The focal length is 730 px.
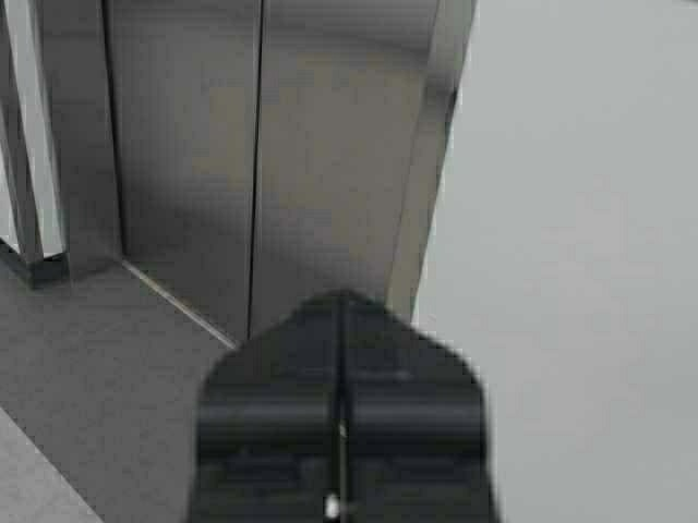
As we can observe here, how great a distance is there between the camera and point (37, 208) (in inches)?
71.26

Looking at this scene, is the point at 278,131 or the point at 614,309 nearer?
the point at 614,309

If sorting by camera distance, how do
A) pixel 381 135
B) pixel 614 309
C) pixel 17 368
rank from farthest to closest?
1. pixel 17 368
2. pixel 381 135
3. pixel 614 309

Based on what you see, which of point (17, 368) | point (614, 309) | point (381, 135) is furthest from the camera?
point (17, 368)

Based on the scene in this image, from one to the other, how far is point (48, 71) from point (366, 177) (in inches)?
32.26

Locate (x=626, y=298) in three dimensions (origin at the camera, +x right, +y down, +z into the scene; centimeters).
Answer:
(29.3, 1.9, 76.5)

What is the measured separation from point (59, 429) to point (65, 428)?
0.013 metres

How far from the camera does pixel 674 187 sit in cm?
69.0

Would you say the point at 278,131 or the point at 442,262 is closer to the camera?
the point at 442,262

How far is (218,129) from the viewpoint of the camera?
153.8 centimetres

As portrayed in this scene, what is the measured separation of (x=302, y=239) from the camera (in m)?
1.485

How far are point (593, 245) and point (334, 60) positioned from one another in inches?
25.94

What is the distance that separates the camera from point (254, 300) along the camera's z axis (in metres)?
1.689

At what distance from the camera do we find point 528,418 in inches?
36.11

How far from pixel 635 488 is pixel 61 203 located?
149.2 cm

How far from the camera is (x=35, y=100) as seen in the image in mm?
1660

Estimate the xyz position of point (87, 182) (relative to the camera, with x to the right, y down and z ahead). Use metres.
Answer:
(-0.657, -0.247, 1.829)

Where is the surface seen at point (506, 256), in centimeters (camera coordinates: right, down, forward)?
(18.5, -2.8, 84.9)

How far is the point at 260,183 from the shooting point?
1.514 metres

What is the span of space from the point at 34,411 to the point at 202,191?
603mm

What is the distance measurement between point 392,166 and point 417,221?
0.350 meters

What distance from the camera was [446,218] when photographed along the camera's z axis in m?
0.890
